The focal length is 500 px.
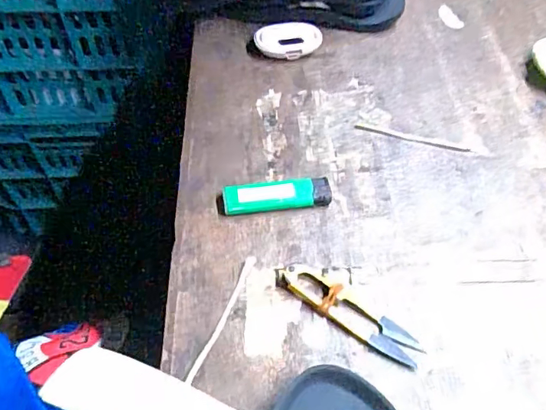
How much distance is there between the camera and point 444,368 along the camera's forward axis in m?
0.313

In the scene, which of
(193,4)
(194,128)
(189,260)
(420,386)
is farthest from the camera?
(193,4)

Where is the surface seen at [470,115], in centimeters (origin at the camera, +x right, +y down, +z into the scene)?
(17.8, -8.0, 44.2)

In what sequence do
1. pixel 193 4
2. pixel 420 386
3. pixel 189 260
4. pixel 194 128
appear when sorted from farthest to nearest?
pixel 193 4 → pixel 194 128 → pixel 189 260 → pixel 420 386

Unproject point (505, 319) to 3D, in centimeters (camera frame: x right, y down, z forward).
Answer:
(15.6, 7.7, 33.2)

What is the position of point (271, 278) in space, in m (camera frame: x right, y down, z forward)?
(-0.001, 0.051, 0.345)

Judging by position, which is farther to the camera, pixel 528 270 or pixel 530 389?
pixel 528 270

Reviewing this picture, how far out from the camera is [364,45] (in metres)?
0.489

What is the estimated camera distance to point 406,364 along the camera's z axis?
1.029 ft

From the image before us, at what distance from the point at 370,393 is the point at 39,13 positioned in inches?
21.51

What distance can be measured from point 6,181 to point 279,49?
55.0 centimetres

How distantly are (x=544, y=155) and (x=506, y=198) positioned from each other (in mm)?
62

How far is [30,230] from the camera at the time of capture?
871 millimetres

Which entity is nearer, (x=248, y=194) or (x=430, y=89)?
(x=248, y=194)

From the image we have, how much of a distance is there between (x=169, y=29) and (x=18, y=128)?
0.875 feet

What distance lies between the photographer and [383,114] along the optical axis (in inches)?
17.27

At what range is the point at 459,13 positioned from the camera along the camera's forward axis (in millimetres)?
519

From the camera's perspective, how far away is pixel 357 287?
1.126ft

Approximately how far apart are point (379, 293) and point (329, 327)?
0.043 meters

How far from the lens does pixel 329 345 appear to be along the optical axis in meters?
0.318

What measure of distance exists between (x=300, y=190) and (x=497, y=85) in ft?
0.765

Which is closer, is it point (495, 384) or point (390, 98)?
point (495, 384)

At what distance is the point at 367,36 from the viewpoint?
496mm
